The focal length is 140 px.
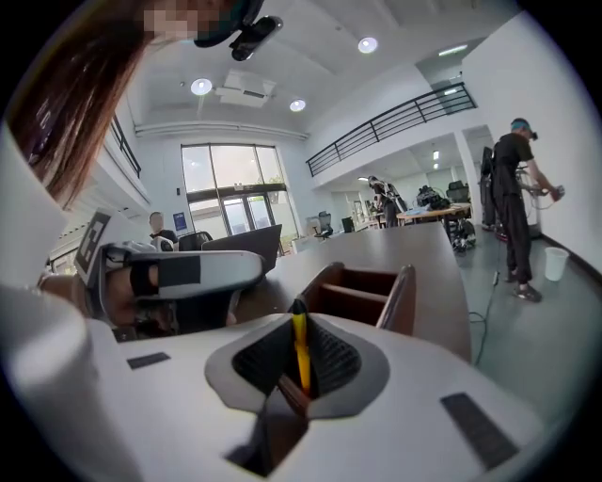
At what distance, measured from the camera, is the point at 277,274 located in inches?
24.43

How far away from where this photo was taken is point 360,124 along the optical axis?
133.39 inches

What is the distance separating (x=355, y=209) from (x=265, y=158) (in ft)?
14.250

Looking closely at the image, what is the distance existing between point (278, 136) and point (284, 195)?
89.84 inches

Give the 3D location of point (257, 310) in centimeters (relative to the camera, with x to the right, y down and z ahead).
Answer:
(-12.4, 19.0, 36.0)

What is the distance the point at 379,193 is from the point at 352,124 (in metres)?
2.743

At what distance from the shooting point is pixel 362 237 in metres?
0.888

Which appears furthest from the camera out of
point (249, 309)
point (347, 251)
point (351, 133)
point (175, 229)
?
point (351, 133)

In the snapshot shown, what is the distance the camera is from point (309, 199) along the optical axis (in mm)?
5226

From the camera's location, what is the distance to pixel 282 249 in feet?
15.882

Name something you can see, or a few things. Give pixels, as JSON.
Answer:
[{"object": "utility knife", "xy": [302, 358]}]

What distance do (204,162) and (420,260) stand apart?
492.3 cm

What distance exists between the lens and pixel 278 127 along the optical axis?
4.189 meters

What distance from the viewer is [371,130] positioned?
3.281m

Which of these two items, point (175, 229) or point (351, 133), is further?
point (351, 133)

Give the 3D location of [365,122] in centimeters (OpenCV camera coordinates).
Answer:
(185.2, -347.9, 325.3)

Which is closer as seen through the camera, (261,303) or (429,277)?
(429,277)

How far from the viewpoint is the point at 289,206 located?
16.486 ft
